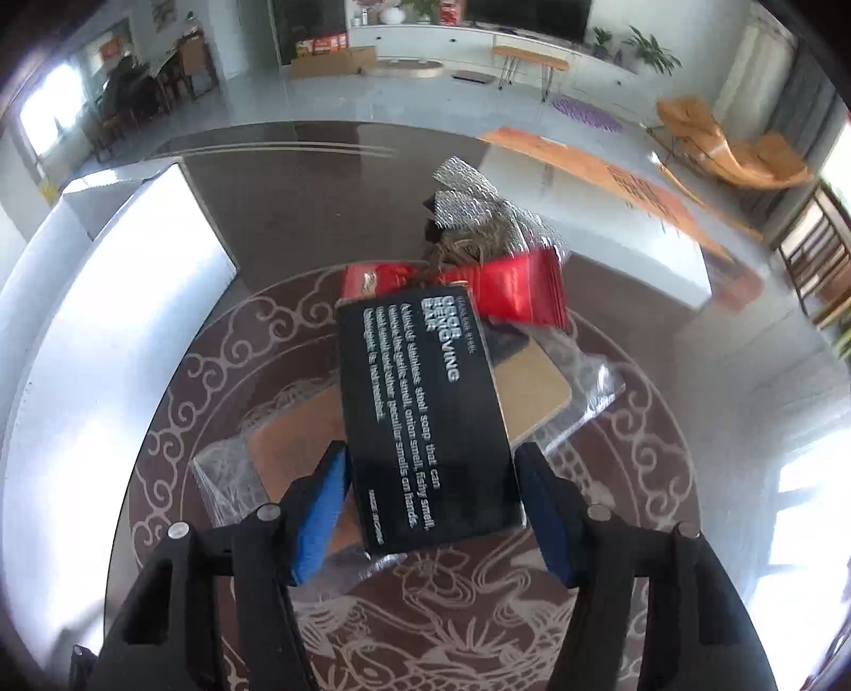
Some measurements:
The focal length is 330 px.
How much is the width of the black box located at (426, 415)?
5.6 cm.
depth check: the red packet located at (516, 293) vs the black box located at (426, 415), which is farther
The red packet.
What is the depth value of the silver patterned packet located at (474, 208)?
15.7 cm.
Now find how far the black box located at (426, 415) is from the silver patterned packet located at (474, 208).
11.2 cm.
